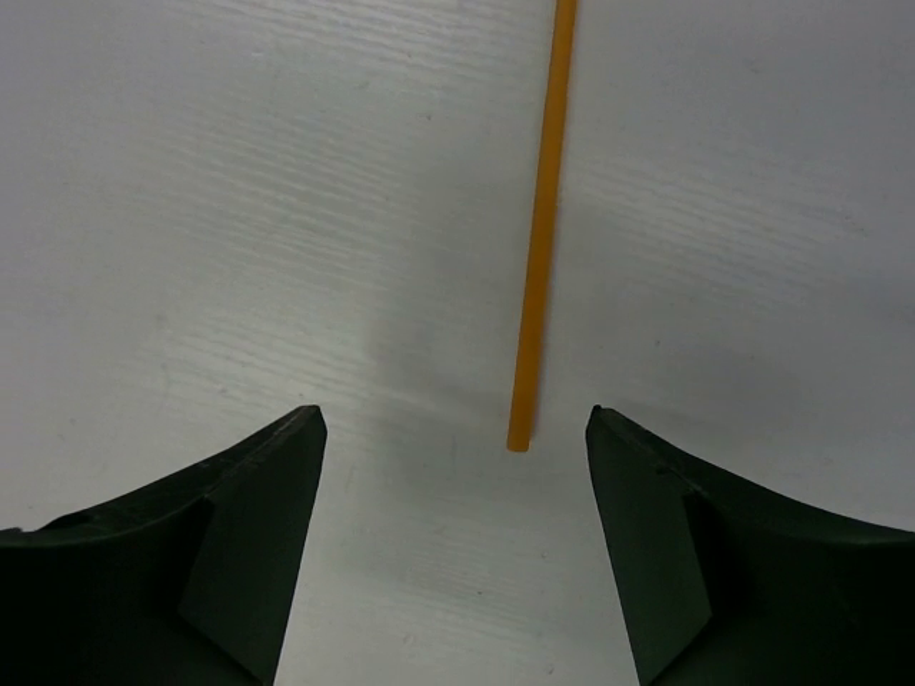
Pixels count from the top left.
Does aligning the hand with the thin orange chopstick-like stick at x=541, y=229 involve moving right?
yes
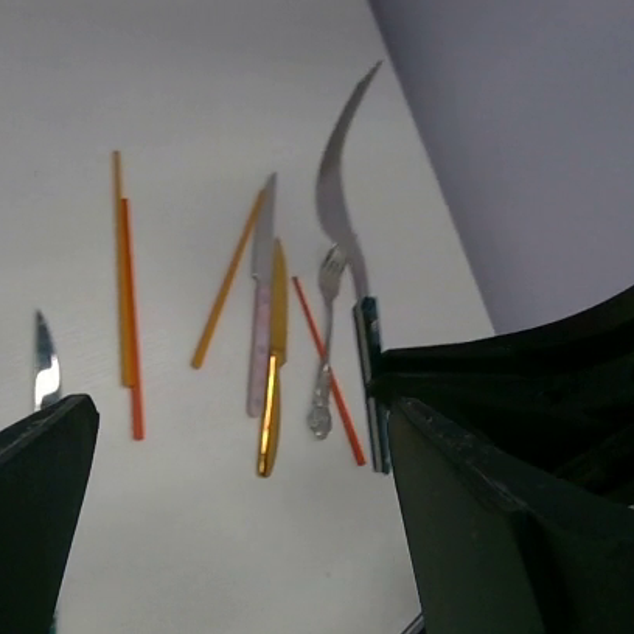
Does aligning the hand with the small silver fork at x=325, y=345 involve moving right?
yes
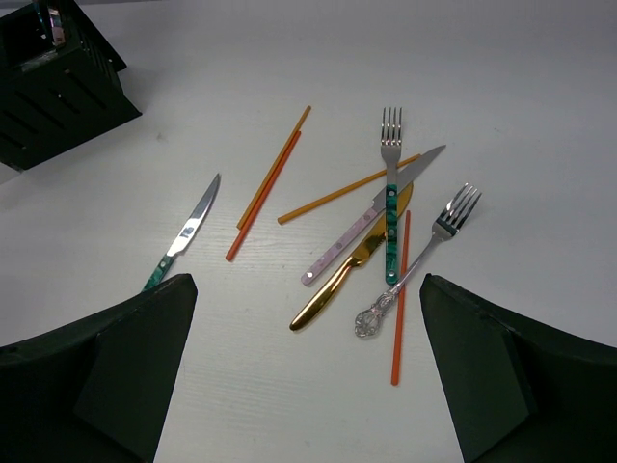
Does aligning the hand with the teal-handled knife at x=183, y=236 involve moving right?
no
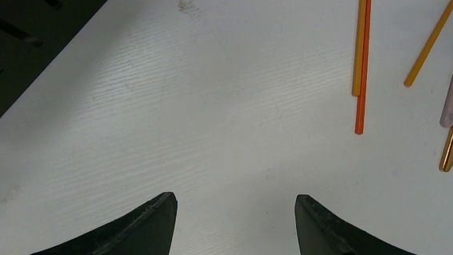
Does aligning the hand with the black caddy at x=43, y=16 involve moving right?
no
